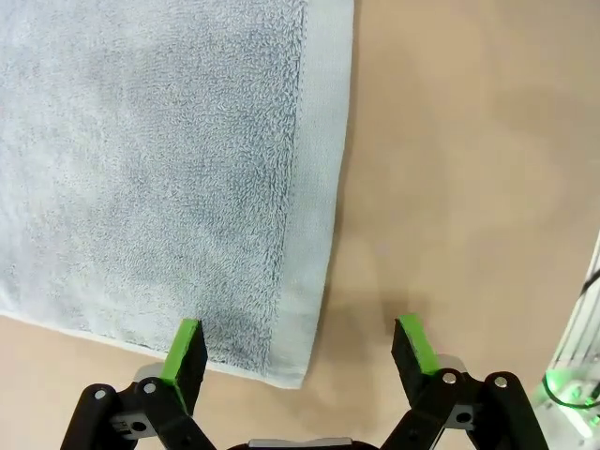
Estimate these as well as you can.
Q1. Would you say the point at (171, 426) is behind the bare table at pixel (470, 141), depth-wise, from the camera's view? Answer yes or no.
A1. no

Q2. For the spread towel at pixel (149, 169) and the point at (427, 420), whose distance to the camera is larger?
A2. the spread towel at pixel (149, 169)

Q3. For this image, determine the depth of the point at (314, 372). Roughly is fine.
A3. 16 centimetres

Q4. Is the point at (188, 291) in excess of 12 centimetres from the lens? Answer yes or no.
A4. yes

Q5. Estimate depth: the point at (36, 329). Roughly is fine.
A5. 16 centimetres

